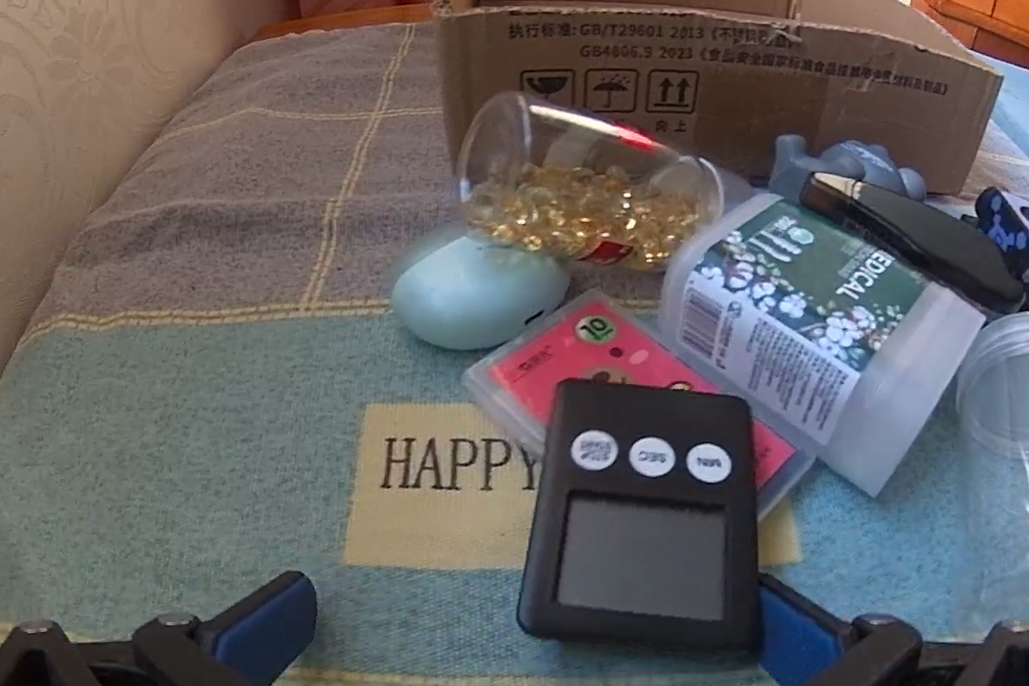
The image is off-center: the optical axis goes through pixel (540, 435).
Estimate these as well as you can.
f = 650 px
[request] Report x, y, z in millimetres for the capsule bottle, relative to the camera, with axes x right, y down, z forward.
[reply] [17, -65, 177]
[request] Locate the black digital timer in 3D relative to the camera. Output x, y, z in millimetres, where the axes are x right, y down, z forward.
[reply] [26, 19, 143]
